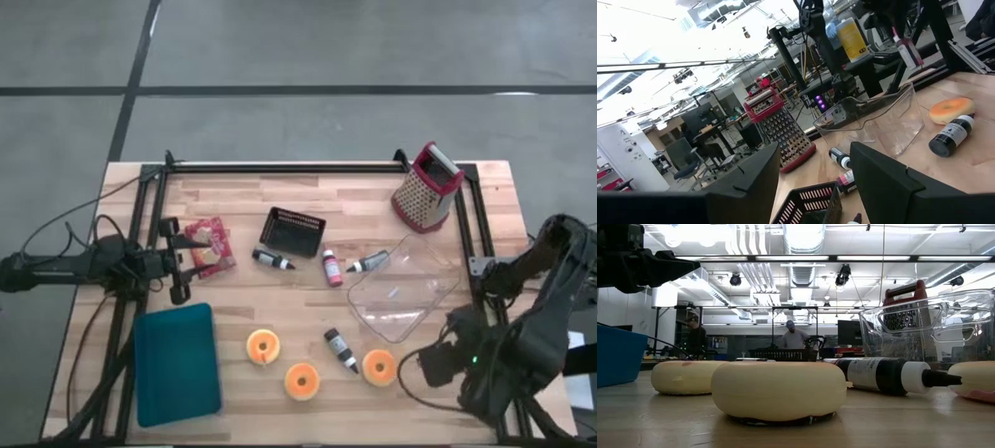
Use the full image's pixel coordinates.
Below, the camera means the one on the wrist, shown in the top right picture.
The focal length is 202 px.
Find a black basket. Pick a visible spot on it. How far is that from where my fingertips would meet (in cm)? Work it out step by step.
Where the fingertips would meet: at (816, 148), depth ~ 11.0 cm
Black basket: at (805, 202), depth ~ 40.5 cm
Forward = object depth - fingertip depth = 40.5 - 11.0 = 29.5 cm
Right of the fingertips ~ 0.6 cm
Down from the fingertips ~ 16.0 cm
Distance = sqrt(forward**2 + right**2 + down**2) = sqrt(29.5**2 + 0.6**2 + 16.0**2) = 33.6 cm
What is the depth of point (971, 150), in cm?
33.5
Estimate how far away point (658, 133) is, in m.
4.50
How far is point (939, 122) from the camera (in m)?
0.44
